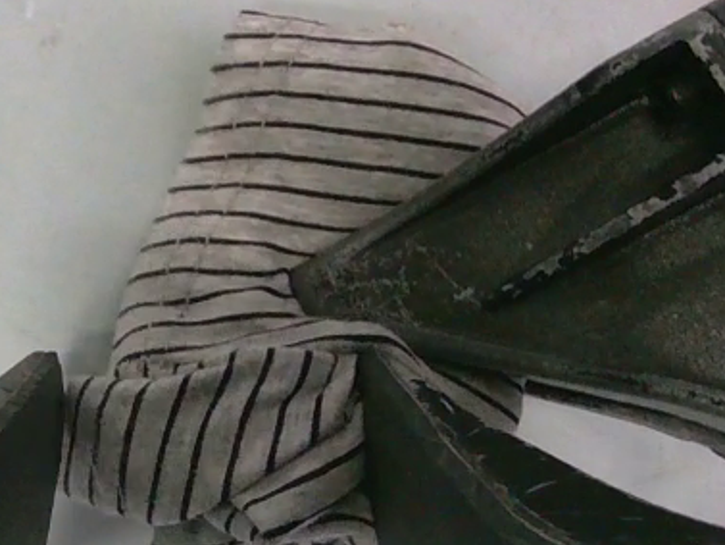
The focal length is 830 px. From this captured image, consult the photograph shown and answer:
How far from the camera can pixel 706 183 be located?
13.9 centimetres

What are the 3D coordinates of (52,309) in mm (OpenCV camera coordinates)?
(-59, 7, 151)

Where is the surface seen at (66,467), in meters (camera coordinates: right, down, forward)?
(-0.053, 0.035, 0.140)

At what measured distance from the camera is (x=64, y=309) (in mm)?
152

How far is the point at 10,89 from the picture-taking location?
0.142 meters

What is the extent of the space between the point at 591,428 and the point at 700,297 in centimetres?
14.8

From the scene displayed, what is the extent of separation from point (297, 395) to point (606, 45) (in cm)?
18.5

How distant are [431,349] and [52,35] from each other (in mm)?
90

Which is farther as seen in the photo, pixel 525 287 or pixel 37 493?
pixel 525 287

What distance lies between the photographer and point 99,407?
0.136 m

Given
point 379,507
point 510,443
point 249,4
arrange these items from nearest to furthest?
point 510,443, point 379,507, point 249,4

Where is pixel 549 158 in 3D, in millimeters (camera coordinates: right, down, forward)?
(32, -20, 153)

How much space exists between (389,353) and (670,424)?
0.056 m

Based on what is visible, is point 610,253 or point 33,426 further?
point 610,253

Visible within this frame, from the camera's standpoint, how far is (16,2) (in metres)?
0.142

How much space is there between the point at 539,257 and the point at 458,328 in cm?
1.8

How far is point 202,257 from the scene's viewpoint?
0.517 feet

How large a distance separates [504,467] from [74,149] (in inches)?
3.95

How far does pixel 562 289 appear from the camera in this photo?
14.9 cm

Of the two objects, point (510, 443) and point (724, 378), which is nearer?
point (510, 443)

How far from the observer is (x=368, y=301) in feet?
0.511

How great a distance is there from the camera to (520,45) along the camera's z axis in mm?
245

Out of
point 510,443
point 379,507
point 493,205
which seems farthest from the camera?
point 493,205
